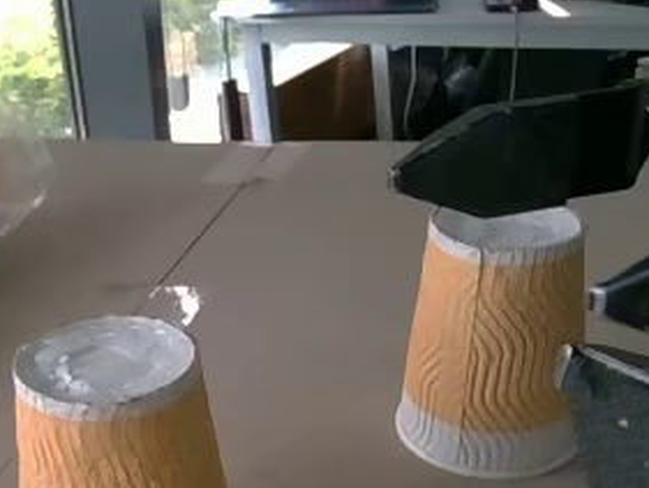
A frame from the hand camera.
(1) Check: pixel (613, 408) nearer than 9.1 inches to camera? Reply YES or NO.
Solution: YES
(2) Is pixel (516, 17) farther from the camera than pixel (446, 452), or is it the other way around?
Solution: pixel (516, 17)
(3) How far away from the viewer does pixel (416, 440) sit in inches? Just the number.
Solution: 13.8
